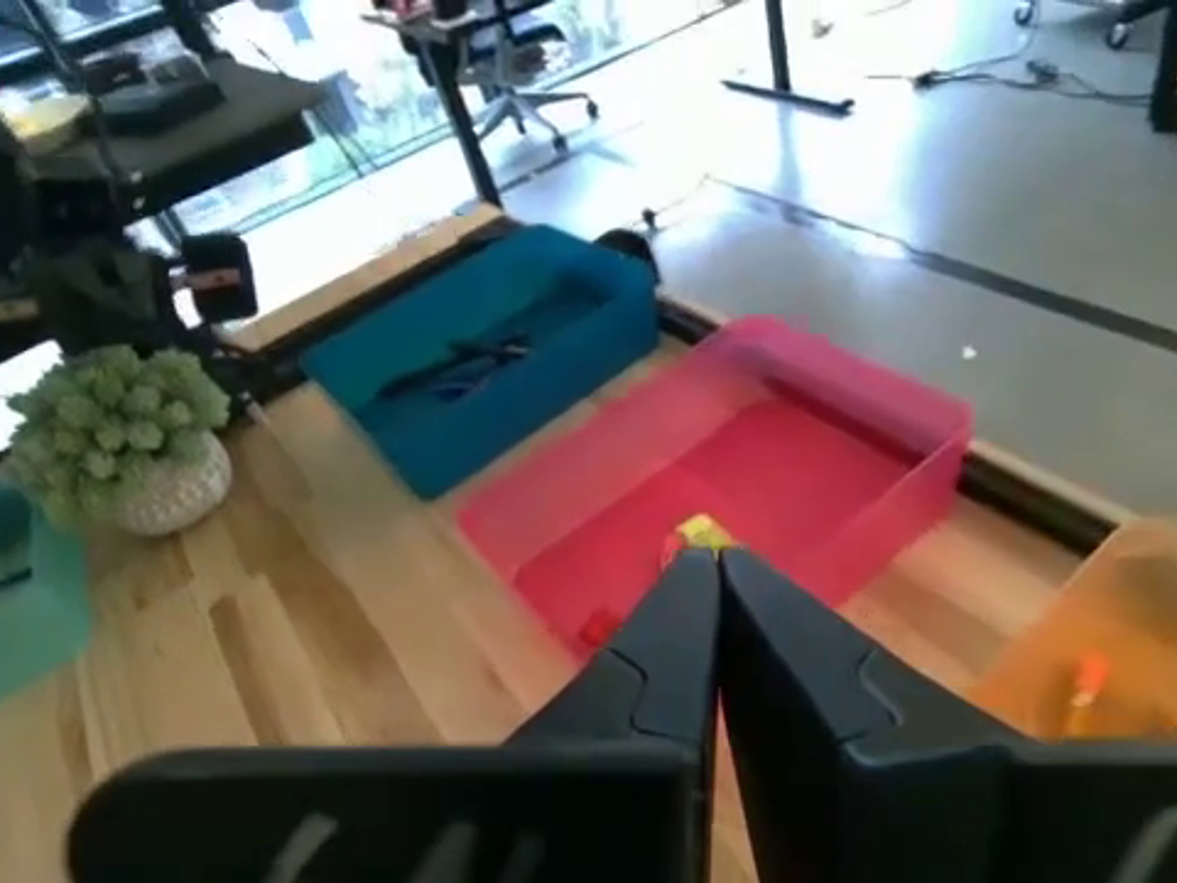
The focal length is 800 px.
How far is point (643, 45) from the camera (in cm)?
408.6
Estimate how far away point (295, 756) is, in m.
0.035
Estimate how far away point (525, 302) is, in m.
0.761
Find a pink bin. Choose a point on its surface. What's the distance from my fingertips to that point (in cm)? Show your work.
Where the fingertips would meet: pixel (724, 581), depth ≈ 10.9 cm
Pink bin: pixel (776, 437), depth ≈ 55.2 cm
Forward = object depth − fingertip depth = 55.2 − 10.9 = 44.3 cm
Right of the fingertips ≈ 7.8 cm
Down from the fingertips ≈ -2.4 cm
Straight-line distance = √(forward² + right² + down²) = √(44.3² + 7.8² + (-2.4)²) = 45.0 cm
